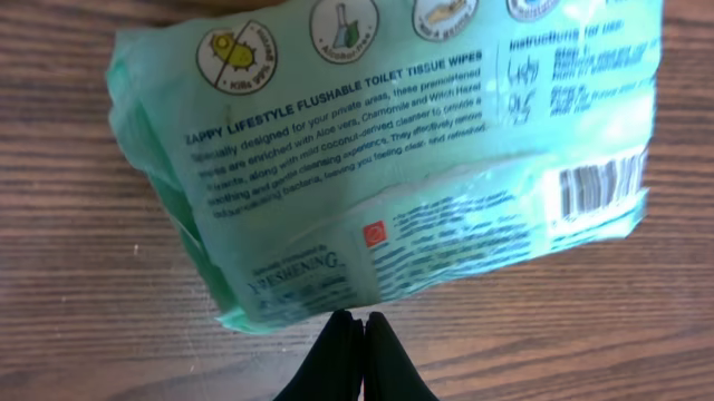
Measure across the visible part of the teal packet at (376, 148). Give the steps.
True size: about 10.8 cm
Opposite edges: (155, 189), (653, 97)
Apparent size = sqrt((653 - 155)^2 + (189 - 97)^2) = 506 px
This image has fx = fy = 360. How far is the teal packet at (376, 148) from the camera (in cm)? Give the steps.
Depth = focal length * true size / apparent size = 360 * 10.8 / 506 = 7.7 cm
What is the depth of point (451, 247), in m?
0.084
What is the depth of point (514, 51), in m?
0.071
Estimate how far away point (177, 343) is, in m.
0.120
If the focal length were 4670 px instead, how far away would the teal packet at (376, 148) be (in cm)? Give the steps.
Depth = focal length * true size / apparent size = 4670 * 10.8 / 506 = 99.7 cm
